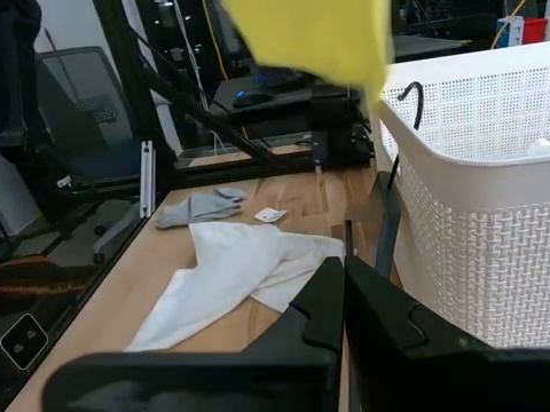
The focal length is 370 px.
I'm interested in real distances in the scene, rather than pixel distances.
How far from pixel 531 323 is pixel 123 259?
53.9cm

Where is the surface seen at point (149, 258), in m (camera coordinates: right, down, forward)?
(-0.184, 0.077, 0.572)

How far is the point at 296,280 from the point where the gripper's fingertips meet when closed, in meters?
0.353

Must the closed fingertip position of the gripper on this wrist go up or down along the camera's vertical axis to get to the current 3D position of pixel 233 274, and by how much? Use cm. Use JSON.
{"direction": "down", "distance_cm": 6.9}

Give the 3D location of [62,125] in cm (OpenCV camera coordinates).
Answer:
(-119.0, -45.5, 221.0)

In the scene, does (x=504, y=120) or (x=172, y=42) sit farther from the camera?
(x=172, y=42)

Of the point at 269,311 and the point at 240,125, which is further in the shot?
the point at 240,125

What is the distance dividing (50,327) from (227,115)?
2.608 feet

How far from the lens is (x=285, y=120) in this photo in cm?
114.9

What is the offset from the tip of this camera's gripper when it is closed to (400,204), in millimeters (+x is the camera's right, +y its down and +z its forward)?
(79, -20, 183)

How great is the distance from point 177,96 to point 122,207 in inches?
9.64

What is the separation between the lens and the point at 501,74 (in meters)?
0.382

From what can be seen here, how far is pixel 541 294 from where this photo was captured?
178 millimetres

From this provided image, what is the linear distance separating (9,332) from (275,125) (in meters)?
0.873

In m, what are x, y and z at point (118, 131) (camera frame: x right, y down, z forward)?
(-0.915, -0.443, 2.287)

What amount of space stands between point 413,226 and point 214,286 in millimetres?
287

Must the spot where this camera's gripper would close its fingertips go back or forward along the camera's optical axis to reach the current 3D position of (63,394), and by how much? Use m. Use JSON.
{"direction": "back", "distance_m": 0.070}

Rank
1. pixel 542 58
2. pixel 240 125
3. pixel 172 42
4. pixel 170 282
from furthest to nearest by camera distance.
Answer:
1. pixel 172 42
2. pixel 240 125
3. pixel 170 282
4. pixel 542 58

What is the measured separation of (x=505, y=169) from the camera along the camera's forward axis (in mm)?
145

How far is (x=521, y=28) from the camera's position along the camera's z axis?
195.7 centimetres

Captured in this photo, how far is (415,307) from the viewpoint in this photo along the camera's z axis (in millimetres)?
69

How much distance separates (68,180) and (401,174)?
2.619 ft

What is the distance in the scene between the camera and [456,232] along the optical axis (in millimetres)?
173

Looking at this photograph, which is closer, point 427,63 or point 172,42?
point 427,63

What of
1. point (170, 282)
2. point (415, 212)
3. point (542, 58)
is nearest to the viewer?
point (415, 212)

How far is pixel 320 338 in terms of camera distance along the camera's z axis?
0.196ft

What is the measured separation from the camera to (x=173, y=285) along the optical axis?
49.5cm
